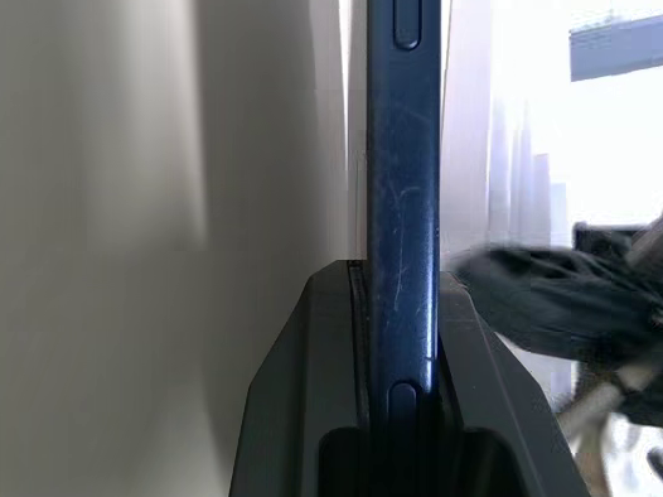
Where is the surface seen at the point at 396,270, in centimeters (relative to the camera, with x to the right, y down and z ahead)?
(0.8, 0.3, 6.2)

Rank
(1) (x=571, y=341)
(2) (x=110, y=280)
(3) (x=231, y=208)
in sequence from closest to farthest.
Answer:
(2) (x=110, y=280)
(3) (x=231, y=208)
(1) (x=571, y=341)

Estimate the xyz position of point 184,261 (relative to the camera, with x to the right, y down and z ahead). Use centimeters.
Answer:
(-2.8, 0.3, 9.7)

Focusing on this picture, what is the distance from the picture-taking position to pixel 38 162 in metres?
0.073

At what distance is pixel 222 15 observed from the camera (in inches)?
4.13

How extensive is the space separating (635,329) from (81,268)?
6.04 inches

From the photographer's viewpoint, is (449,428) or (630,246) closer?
(449,428)

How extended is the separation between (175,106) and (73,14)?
0.074 feet

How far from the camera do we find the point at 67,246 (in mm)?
77

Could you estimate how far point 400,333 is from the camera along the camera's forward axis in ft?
0.204

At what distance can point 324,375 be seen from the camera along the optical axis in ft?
0.211

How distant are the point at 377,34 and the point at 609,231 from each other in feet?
0.502

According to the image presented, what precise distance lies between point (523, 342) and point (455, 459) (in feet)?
0.342

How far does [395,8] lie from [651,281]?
140 mm

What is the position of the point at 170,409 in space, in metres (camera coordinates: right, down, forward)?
(-0.029, 0.029, 0.093)

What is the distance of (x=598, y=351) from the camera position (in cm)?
15.6

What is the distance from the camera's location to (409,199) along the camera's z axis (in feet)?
0.206

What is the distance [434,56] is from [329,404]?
1.77 inches

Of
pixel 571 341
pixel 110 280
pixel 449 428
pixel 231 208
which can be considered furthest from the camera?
pixel 571 341

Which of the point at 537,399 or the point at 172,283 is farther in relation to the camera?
the point at 172,283

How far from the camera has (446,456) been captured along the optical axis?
62 millimetres

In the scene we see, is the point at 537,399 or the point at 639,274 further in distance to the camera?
the point at 639,274

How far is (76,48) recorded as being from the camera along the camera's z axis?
7.7 cm
